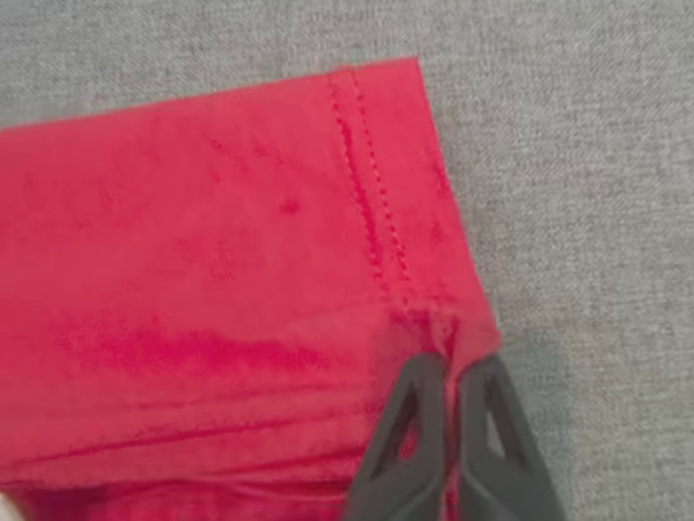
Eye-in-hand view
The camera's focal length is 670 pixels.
Let me know whether the garment at pixel [41, 281] is farther from the camera than 9.8 cm. Yes or no? Answer: yes
I need the actual distance from the garment at pixel [41, 281] to the spot at [217, 57], not the on-screen one. Answer in a sentence. Answer: The garment at pixel [41, 281] and the spot at [217, 57] are 5.7 cm apart.
Is distance camera to the spot at [119, 56] smaller than 30 cm? Yes or no? Answer: yes
Which has the larger distance to the camera, the spot at [173, 62] or the spot at [569, 430]? Answer in a sentence. Answer: Out of the spot at [173, 62] and the spot at [569, 430], the one further from the camera is the spot at [173, 62].
Distance to the spot at [217, 57] exceeds distance to the spot at [374, 176] by how much? Answer in a sentence. Answer: The depth of the spot at [217, 57] exceeds that of the spot at [374, 176] by 2.3 cm.
What is the distance between the spot at [119, 56] and the spot at [173, 62], measured point to point? Answer in a sentence. Answer: The vector from the spot at [119, 56] to the spot at [173, 62] has a length of 1.2 cm.
Checking: how far is the spot at [255, 360] from my camera right now? Answer in a sentence. Answer: From the viewpoint of this photo, the spot at [255, 360] is 11.8 cm away.
